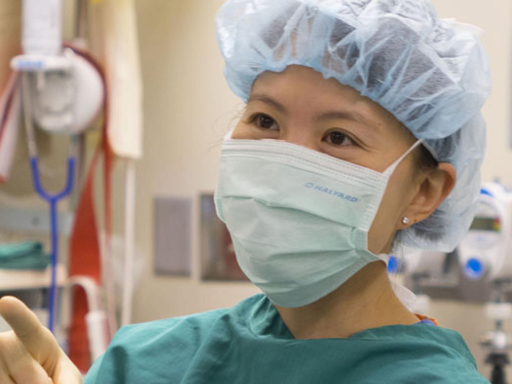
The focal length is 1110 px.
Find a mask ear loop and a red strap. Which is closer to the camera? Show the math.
Mask ear loop: pixel (402, 158), depth ≈ 93.5 cm
Red strap: pixel (89, 236), depth ≈ 183.6 cm
Compare the depths: 93.5 < 183.6
Answer: mask ear loop
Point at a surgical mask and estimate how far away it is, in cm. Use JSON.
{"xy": [297, 216], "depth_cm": 92.3}
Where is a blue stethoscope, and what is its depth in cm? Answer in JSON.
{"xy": [46, 196], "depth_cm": 173.3}
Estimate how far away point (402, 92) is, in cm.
92.3
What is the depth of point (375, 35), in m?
0.921
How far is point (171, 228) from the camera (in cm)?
209.0
